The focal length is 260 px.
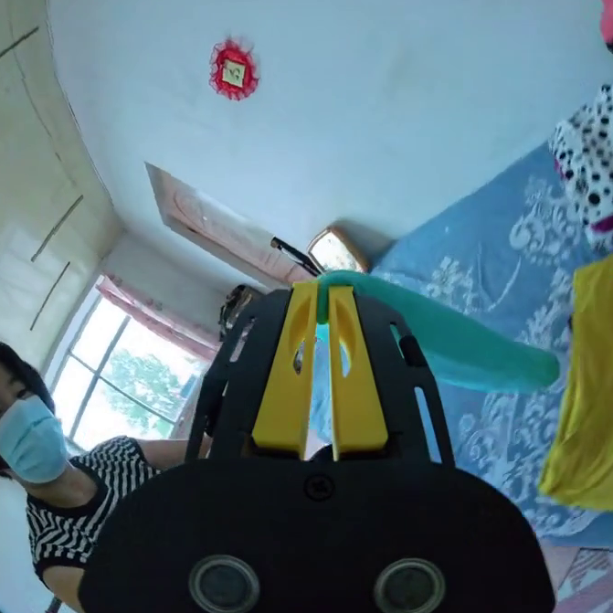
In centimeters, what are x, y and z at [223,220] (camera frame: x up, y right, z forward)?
(78.5, -78.1, 222.8)

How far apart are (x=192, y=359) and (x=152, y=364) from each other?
0.607 m

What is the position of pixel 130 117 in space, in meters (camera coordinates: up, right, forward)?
(1.272, -1.256, 1.222)

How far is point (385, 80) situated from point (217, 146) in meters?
1.008

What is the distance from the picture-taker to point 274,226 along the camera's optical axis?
67.14 inches

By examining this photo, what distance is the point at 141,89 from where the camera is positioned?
995mm

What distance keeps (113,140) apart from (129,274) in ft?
6.670

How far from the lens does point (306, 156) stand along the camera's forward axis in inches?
43.69

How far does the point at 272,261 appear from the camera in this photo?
2.492 meters

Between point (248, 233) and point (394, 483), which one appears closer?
point (394, 483)

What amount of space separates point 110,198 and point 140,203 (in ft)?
2.466

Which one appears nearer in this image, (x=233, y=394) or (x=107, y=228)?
(x=233, y=394)

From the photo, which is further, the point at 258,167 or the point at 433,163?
the point at 258,167

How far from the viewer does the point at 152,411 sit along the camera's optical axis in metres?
3.183

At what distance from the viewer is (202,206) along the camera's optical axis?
215.4 centimetres

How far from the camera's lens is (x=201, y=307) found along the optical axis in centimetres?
335.8

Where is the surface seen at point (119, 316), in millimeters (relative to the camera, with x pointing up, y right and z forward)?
(-189, -2765, 3218)

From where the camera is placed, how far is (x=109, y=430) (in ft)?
9.484

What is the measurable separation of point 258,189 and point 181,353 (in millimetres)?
2848

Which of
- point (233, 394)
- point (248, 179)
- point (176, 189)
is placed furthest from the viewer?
point (176, 189)

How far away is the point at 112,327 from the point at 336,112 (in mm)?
3927

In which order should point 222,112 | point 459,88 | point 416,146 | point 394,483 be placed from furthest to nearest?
point 222,112
point 416,146
point 459,88
point 394,483

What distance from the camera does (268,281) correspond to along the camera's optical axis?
9.324 feet
